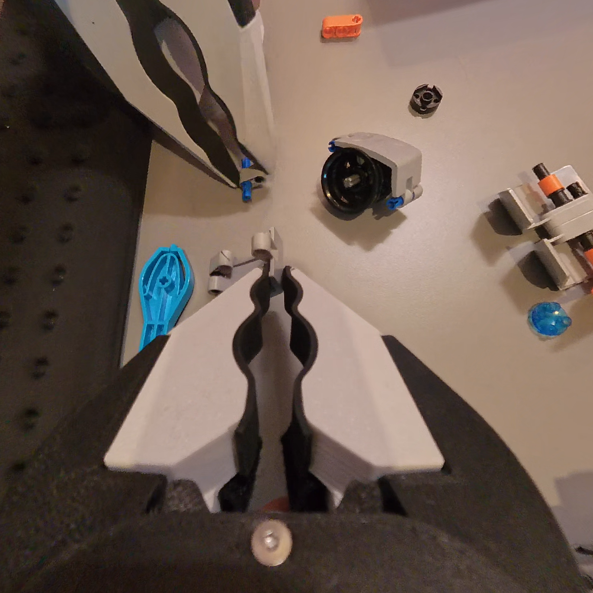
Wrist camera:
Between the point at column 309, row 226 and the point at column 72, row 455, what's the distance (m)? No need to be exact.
approx 0.15 m
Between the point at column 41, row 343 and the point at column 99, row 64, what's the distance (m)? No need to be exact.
approx 0.12 m
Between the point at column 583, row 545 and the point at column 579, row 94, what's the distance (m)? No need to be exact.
approx 0.22 m
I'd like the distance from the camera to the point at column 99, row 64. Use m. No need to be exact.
Depth: 0.15 m.
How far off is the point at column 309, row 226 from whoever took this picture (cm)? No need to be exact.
The point at column 309, row 226 sits about 19 cm away.
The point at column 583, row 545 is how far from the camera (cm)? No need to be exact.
I'd say 14 cm.
